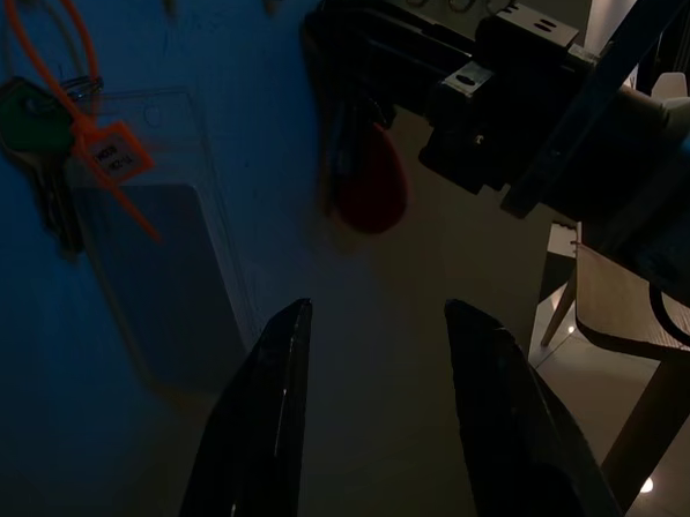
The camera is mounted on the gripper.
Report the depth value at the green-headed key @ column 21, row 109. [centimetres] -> 11.2
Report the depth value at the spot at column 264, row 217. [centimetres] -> 18.8
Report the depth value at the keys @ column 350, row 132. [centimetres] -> 19.8
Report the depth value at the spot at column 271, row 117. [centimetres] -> 17.7
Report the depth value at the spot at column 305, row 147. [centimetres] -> 19.5
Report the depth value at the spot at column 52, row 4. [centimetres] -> 11.1
